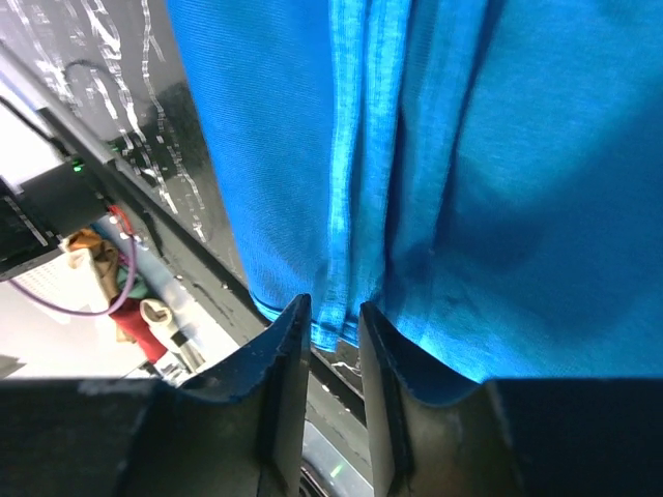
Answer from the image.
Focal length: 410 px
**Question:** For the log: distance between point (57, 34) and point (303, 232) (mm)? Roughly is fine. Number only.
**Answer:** 241

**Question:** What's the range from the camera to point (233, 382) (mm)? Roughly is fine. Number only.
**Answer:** 74

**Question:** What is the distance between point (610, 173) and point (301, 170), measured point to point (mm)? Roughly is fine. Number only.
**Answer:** 76

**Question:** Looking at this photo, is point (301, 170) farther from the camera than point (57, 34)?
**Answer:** no

